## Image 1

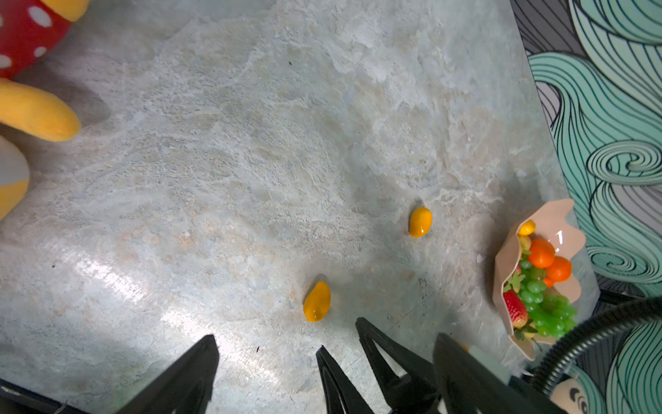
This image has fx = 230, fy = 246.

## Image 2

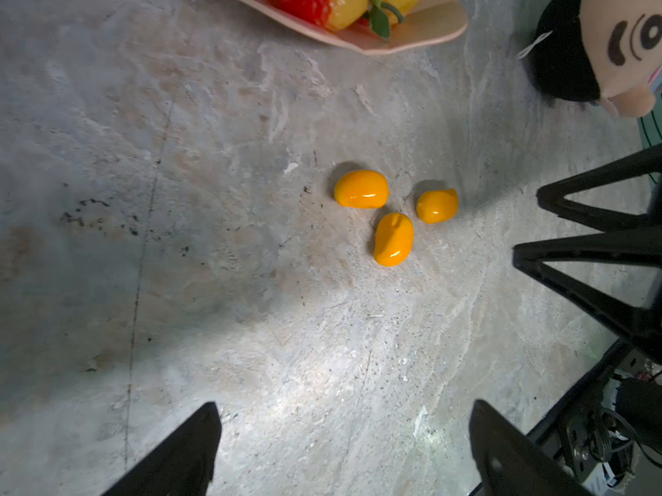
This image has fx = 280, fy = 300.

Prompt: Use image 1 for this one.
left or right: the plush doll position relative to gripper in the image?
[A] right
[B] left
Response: B

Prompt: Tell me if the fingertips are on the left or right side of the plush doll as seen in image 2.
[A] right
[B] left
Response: B

